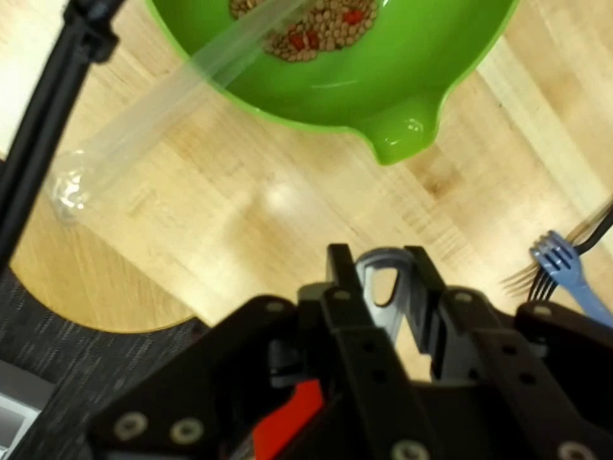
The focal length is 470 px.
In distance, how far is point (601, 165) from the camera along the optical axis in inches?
14.42

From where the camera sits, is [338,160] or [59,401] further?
[59,401]

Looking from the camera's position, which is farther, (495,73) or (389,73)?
(495,73)

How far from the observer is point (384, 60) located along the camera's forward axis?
0.287 m

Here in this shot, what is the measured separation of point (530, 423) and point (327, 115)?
20.1 cm

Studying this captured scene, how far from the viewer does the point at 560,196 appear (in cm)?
36.8

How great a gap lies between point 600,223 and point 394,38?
230mm

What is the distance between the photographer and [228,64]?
0.219m

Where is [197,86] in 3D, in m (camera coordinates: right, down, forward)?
(-0.049, -0.064, 0.209)

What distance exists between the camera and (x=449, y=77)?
23.8cm

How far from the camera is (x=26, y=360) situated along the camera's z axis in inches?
55.62

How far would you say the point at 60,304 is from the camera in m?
0.653

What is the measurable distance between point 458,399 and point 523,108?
0.303m

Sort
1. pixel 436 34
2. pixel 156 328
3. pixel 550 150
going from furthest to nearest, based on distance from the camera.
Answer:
1. pixel 156 328
2. pixel 550 150
3. pixel 436 34

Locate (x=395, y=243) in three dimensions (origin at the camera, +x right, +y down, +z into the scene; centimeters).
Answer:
(6.7, 1.0, 35.6)

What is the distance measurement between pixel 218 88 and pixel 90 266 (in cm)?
51.3

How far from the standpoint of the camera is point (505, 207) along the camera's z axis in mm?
362

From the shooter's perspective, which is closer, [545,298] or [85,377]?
[545,298]

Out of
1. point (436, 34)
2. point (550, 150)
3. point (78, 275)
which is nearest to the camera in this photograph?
point (436, 34)

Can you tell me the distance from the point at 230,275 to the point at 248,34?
0.574ft

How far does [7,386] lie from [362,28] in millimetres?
1492

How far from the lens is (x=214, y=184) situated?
31.9 cm

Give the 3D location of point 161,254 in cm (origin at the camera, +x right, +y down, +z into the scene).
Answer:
(-10.2, 1.7, 32.8)
